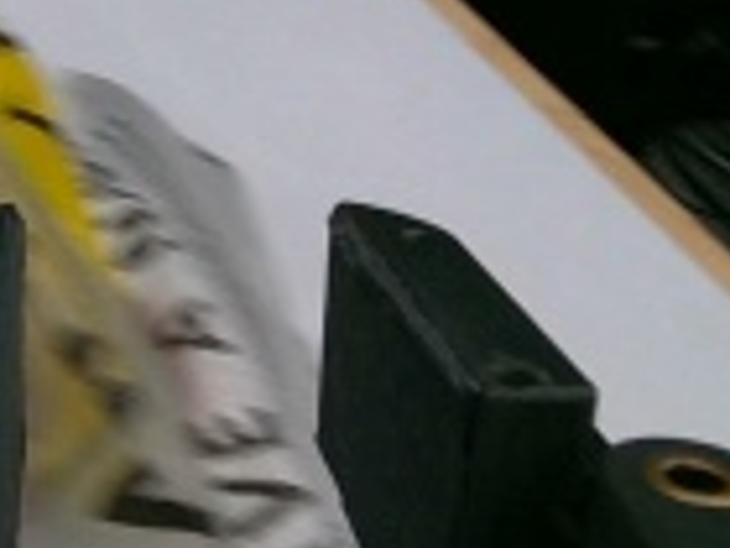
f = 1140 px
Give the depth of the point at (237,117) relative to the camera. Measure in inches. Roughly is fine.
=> 17 inches
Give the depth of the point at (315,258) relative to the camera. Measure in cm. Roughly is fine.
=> 39 centimetres
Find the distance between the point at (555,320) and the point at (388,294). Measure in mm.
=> 339 millimetres
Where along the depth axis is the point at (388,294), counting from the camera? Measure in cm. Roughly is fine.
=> 9 centimetres
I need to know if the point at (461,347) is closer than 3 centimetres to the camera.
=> no
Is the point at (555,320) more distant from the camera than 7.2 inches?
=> yes
